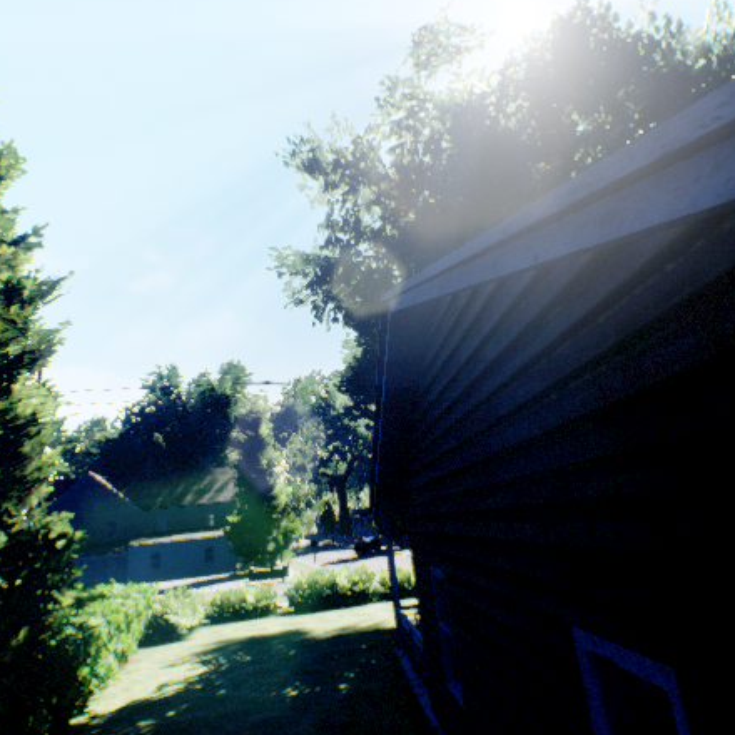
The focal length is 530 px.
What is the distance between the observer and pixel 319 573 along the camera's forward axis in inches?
951

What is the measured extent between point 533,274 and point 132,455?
7451 centimetres

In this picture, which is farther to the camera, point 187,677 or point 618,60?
point 618,60

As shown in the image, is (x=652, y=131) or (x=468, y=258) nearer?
(x=652, y=131)

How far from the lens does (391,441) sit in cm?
900

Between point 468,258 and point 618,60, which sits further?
point 618,60

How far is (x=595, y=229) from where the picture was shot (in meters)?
1.71

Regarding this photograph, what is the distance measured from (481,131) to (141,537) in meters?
49.9

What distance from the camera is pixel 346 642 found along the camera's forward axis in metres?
16.4

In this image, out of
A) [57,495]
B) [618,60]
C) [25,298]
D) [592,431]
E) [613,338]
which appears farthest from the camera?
[57,495]

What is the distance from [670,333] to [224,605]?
938 inches

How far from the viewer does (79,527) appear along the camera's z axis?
178 ft

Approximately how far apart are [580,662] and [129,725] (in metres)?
10.9

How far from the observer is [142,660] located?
16426 millimetres

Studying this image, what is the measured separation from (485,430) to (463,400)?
2.13ft

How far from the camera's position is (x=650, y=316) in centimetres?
235

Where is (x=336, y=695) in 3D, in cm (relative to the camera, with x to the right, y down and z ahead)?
(-67, 688, 1147)

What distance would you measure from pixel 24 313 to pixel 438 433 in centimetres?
963

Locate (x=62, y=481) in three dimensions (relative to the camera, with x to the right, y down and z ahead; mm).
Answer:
(-34891, 13069, 59262)

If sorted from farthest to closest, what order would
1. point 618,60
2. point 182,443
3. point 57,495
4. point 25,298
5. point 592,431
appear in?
1. point 182,443
2. point 57,495
3. point 618,60
4. point 25,298
5. point 592,431

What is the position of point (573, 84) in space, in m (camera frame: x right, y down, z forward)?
(7.38, -10.19, 19.45)

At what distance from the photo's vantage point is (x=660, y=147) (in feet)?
4.07

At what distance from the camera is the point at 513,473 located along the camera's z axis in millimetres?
4221
